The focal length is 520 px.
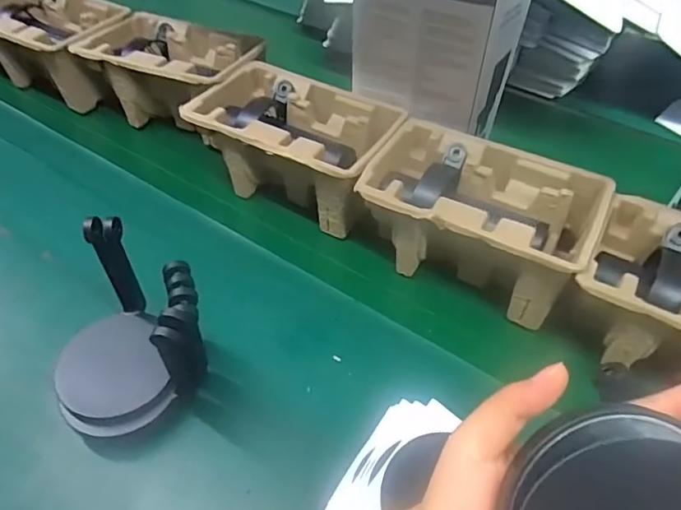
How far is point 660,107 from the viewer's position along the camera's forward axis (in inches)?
30.31

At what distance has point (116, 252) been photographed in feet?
1.40

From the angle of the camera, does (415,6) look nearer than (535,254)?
No

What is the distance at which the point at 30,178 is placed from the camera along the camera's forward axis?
2.178 feet

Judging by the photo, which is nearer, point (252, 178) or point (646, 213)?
point (646, 213)

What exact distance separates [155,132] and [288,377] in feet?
1.54

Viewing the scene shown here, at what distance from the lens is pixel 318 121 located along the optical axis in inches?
24.63

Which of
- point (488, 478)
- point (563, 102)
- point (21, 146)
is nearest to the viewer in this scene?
point (488, 478)

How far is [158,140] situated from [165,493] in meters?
0.53

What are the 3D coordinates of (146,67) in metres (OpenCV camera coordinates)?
(-0.247, -0.239, 0.658)

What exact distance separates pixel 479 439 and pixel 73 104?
29.68 inches

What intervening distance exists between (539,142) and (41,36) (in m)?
0.77

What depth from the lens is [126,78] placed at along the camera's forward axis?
2.212 ft

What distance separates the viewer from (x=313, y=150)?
0.54m

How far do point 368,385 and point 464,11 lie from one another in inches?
14.73

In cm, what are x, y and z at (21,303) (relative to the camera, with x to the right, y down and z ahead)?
(-32.7, 5.0, 52.8)

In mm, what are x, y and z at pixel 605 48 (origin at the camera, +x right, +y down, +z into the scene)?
(388, -303, 755)

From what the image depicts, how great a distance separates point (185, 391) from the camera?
43.5 centimetres

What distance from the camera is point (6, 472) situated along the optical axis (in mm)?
396

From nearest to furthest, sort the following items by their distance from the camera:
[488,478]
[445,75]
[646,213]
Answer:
1. [488,478]
2. [646,213]
3. [445,75]

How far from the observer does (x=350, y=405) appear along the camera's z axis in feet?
1.52

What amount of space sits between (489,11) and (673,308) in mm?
319

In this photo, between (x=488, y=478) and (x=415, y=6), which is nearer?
(x=488, y=478)
